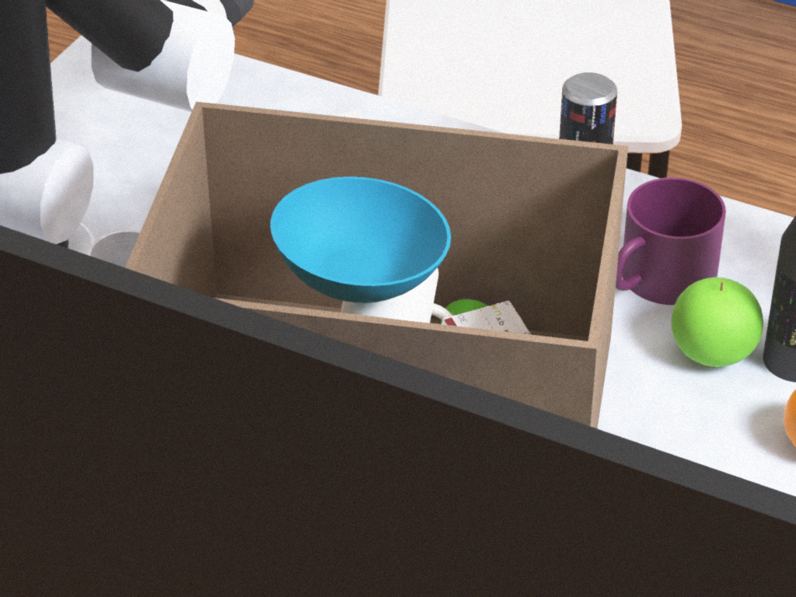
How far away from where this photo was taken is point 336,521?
1299 mm

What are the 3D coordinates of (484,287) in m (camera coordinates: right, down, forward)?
(0.079, -0.010, 1.891)

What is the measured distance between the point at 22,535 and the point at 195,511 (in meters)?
0.179

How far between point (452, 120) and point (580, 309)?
358 mm

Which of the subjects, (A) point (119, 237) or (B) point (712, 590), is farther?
(A) point (119, 237)

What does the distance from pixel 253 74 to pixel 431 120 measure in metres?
0.209

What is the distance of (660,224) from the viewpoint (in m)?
1.995

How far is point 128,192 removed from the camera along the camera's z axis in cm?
207.7

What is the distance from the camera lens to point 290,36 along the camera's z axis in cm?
395.7

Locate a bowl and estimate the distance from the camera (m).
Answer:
(360, 238), 1.786 m

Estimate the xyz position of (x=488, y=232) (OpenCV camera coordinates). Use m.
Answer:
(0.081, -0.059, 1.848)

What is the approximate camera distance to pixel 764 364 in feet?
6.183

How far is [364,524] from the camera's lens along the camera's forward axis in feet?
4.224

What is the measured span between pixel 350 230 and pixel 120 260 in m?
0.253

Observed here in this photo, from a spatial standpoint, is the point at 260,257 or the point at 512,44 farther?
the point at 512,44

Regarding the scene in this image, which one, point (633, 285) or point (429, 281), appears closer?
point (429, 281)

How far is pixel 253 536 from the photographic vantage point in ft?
4.430

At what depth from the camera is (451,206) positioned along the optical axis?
72.29 inches
